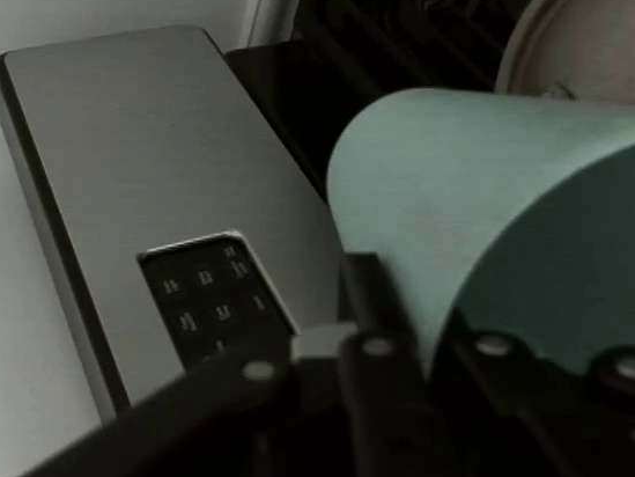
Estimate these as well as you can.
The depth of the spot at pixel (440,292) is 14 centimeters.
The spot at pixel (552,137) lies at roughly 15 centimeters from the camera.
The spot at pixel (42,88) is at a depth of 63 centimeters.
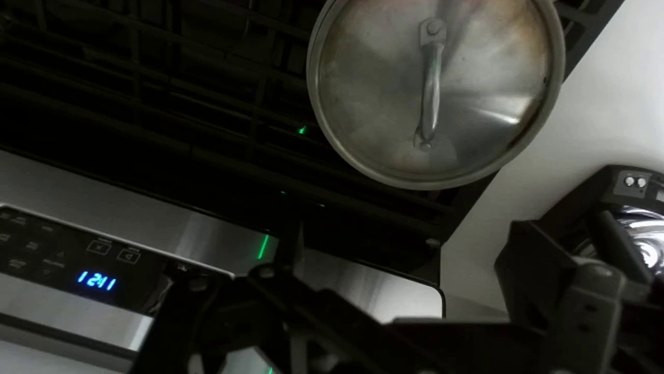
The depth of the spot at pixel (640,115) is 43 centimeters.
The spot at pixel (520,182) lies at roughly 51 centimeters from the camera.
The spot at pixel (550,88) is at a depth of 29 centimeters.
